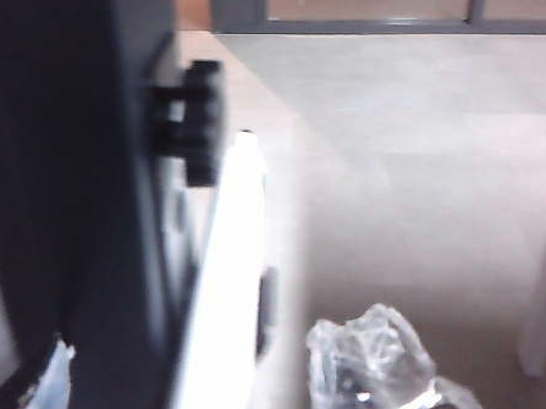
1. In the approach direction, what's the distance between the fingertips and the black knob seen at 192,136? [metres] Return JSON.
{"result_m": 0.016}
